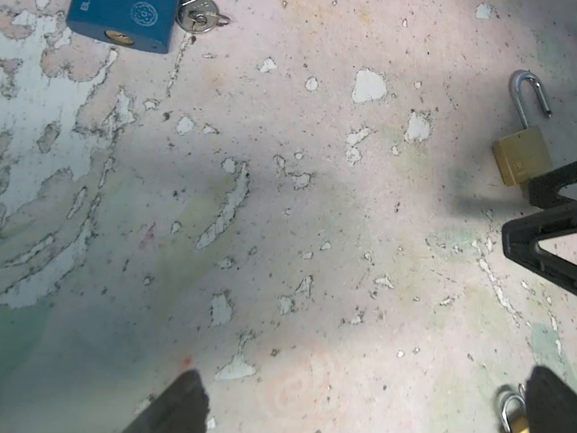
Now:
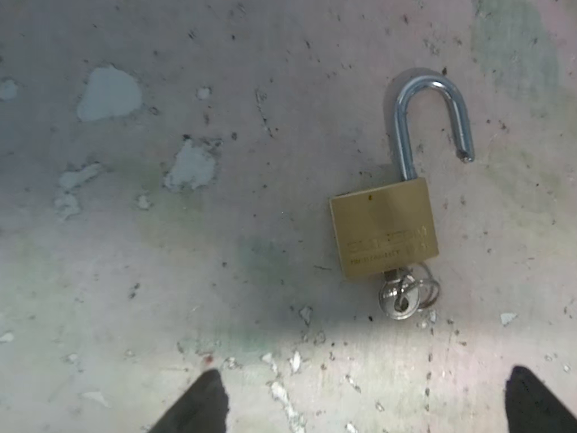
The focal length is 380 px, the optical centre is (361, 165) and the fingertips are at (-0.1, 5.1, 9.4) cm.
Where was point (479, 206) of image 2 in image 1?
[558, 145]
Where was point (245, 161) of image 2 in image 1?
[444, 123]
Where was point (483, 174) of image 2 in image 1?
[557, 126]
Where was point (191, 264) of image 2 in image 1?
[426, 188]
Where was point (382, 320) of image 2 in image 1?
[529, 213]
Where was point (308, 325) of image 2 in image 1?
[491, 221]
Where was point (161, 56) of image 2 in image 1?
[393, 63]
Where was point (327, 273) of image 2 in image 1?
[495, 188]
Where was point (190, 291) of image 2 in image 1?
[428, 204]
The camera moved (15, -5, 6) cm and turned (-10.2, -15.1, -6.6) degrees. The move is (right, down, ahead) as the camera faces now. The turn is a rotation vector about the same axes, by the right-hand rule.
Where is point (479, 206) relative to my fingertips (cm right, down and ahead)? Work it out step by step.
Same point in image 1: (558, 145)
Lens distortion: small
Without the rotation = (558, 145) rotated by (10.2, 15.1, 6.6) degrees = (722, 99)
Parallax in x = 722 - 479 = 243 px
Pixels from centre = 722 - 361 = 361 px
Depth = (focal length · move right - pixels from centre · move ahead) / parallax = (380 · 15 - 361 · 6) / 243 = (5700 - 2166) / 243 = 3534 / 243 = 14.5 cm
Right of the camera = (x - centre x) · depth / focal length = (479 - 361) · 14.5 / 380 = 4.5 cm
Down from the camera = (y - centre y) · depth / focal length = (206 - 165) · 14.5 / 380 = 1.6 cm
Offset = (right, down, depth) - fingertips = (4.5, 1.6, 14.5) - (-0.1, 5.1, 9.4) = (4.6, -3.5, 5.1) cm
Would the fingertips close on that exact spot? no
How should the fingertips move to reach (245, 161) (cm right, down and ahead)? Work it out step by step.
Same point in image 1: (444, 123)
Lens distortion: small
Without the rotation = (444, 123) rotated by (10.2, 15.1, 6.6) degrees = (573, 62)
Parallax in x = 573 - 245 = 328 px
Pixels from centre = 573 - 361 = 212 px
Depth = (focal length · move right - pixels from centre · move ahead) / parallax = (380 · 15 - 212 · 6) / 328 = (5700 - 1272) / 328 = 4428 / 328 = 13.5 cm
Right of the camera = (x - centre x) · depth / focal length = (245 - 361) · 13.5 / 380 = -4.1 cm
Down from the camera = (y - centre y) · depth / focal length = (161 - 165) · 13.5 / 380 = -0.1 cm
Offset = (right, down, depth) - fingertips = (-4.1, -0.1, 13.5) - (-0.1, 5.1, 9.4) = (-4.0, -5.2, 4.1) cm
Would the fingertips close on that exact spot? no
